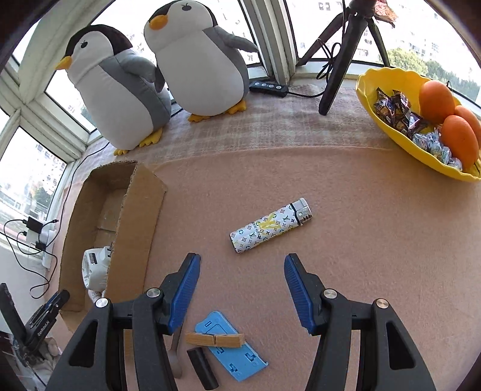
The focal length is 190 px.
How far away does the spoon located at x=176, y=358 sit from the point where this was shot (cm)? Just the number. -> 14.7
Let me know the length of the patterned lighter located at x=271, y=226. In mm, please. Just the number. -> 81
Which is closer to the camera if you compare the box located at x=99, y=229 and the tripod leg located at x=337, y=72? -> tripod leg
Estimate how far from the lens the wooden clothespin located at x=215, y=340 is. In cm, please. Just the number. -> 13.8
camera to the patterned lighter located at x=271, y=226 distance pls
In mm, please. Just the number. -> 171
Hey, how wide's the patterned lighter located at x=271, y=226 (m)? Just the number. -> 0.022
